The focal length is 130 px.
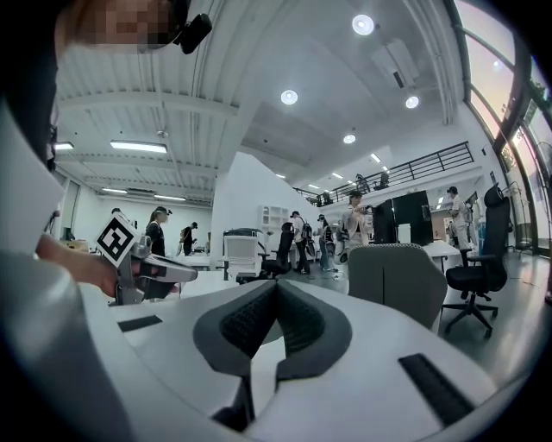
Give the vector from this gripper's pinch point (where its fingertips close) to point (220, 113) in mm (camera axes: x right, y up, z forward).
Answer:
(-748, 1413, 1278)

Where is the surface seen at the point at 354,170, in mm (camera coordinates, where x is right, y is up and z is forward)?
(4242, 2536, 6420)

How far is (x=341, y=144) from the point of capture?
5881mm

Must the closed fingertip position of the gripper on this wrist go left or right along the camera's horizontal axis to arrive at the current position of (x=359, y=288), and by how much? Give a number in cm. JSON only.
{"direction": "right", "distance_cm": 38.2}

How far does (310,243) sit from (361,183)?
179.05 inches

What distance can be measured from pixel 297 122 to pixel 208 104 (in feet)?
15.983

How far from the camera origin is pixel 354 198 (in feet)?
5.869

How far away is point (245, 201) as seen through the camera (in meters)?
3.627

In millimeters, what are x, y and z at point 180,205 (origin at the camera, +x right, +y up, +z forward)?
(-3839, 412, 4489)

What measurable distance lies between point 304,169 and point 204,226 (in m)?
6.689

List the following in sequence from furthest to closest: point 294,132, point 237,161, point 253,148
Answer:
point 253,148
point 294,132
point 237,161

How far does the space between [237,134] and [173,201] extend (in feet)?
14.412

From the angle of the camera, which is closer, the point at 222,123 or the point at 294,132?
the point at 222,123

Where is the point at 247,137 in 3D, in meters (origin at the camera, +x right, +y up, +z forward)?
(-1.502, 3.895, 5.824)

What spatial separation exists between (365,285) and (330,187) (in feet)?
27.248

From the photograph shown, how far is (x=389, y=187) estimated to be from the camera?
4.123 m

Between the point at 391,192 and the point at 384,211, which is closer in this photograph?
the point at 384,211

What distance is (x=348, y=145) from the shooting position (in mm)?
5537

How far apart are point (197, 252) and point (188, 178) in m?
2.273

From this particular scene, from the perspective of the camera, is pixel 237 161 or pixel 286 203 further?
pixel 286 203

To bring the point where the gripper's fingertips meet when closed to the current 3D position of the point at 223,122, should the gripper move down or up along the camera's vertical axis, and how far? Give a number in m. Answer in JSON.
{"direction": "up", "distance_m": 1.571}

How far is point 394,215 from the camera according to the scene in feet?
3.436

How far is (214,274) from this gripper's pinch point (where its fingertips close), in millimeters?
1444

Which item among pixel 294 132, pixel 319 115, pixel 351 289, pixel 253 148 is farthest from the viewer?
pixel 253 148

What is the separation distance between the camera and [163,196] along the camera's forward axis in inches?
153.38

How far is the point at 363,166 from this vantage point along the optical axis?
5.976 m

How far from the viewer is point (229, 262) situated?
164.4cm
